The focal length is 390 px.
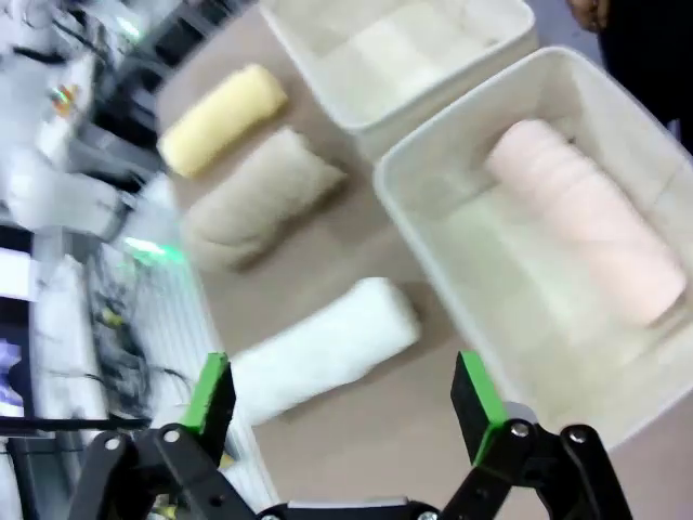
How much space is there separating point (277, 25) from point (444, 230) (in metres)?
0.321

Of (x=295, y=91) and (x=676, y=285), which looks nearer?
(x=676, y=285)

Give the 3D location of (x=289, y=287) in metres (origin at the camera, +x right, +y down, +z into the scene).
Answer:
(-0.072, 0.025, 0.490)

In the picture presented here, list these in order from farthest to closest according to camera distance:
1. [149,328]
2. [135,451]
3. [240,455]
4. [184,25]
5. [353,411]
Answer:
[184,25], [149,328], [240,455], [353,411], [135,451]

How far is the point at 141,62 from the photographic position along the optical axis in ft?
4.743

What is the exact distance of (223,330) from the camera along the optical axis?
526mm

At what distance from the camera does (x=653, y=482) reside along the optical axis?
0.821 ft

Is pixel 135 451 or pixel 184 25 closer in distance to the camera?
pixel 135 451

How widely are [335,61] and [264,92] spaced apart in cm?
12.1

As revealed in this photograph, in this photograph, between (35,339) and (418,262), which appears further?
(35,339)

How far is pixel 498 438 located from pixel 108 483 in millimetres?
97

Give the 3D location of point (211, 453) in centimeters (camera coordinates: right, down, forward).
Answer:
(-3.8, 5.3, 9.9)

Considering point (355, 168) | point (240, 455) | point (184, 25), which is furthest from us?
point (184, 25)

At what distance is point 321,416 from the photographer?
1.414ft

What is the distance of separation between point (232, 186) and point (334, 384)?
260mm

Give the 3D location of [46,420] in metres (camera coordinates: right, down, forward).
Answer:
(-0.517, 0.263, 0.499)

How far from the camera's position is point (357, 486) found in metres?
0.389

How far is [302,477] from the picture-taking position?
42.2 cm

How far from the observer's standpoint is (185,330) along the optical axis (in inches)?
30.12

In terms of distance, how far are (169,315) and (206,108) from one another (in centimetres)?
46.6

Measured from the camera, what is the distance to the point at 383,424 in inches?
15.56

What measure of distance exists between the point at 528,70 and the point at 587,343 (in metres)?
0.253

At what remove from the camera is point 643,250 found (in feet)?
0.844
